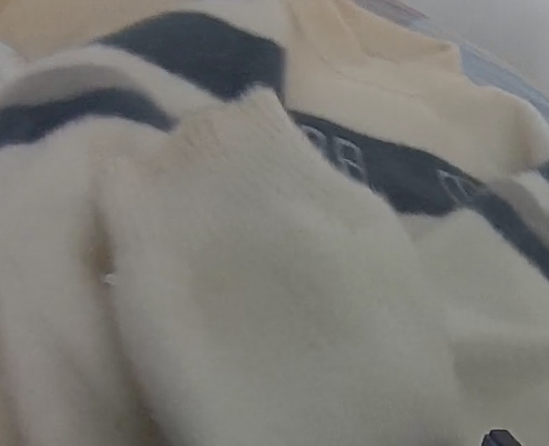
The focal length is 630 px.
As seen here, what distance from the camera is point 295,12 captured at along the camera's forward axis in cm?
51.4

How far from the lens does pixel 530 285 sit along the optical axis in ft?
1.055

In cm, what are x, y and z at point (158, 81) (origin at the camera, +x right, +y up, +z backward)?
(-6.2, 7.5, -32.2)

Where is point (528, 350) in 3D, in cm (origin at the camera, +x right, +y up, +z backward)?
(12.2, -6.0, -28.1)

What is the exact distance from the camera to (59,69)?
0.303m

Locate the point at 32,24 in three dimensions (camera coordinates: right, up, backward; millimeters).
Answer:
(-176, 144, -412)

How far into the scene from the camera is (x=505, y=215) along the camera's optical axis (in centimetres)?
36.1

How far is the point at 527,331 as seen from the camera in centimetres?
29.0

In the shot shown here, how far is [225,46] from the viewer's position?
37.6cm

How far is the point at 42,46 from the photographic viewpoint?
1.299 ft

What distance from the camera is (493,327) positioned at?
28.6cm

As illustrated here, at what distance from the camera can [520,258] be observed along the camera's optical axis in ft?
1.103
